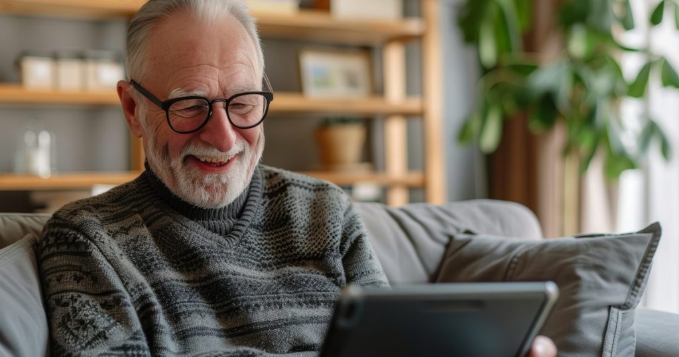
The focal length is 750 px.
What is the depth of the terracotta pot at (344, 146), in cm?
334.6
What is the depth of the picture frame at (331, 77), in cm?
344.7
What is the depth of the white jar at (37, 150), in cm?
297.3
